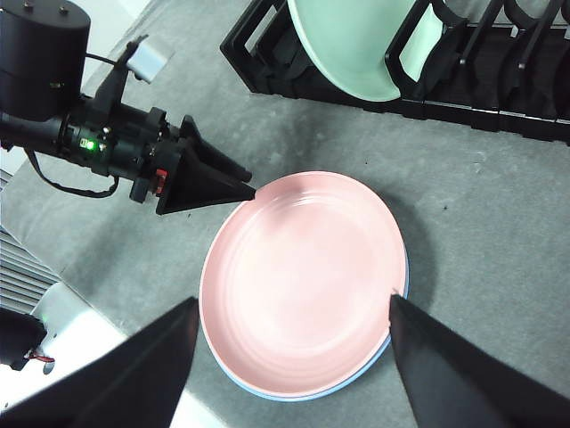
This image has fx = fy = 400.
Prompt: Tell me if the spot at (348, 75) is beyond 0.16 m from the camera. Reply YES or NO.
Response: YES

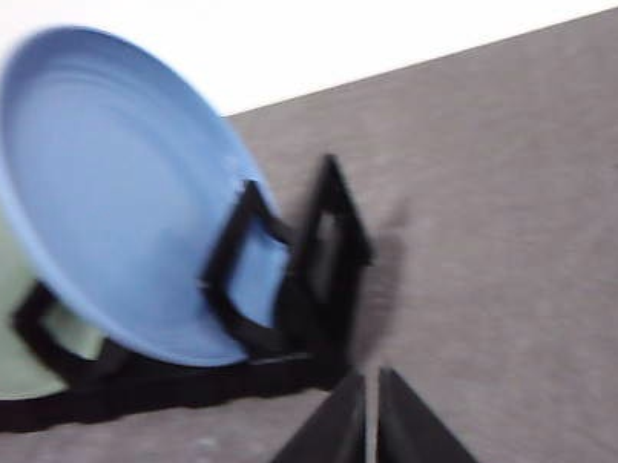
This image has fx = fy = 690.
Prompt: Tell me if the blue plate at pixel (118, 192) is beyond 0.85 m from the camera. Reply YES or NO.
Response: NO

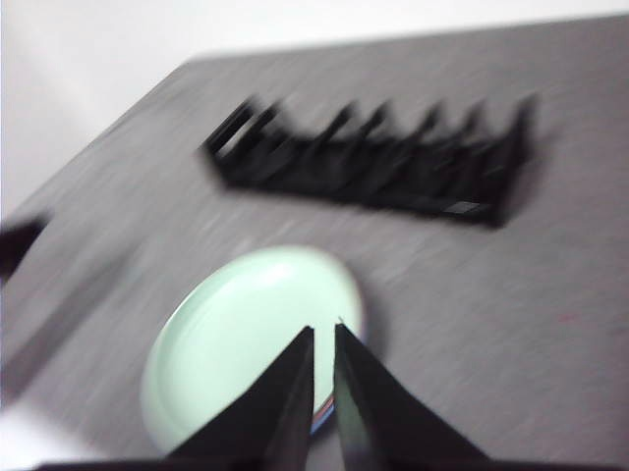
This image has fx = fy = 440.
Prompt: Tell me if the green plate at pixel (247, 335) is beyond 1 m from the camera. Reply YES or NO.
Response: NO

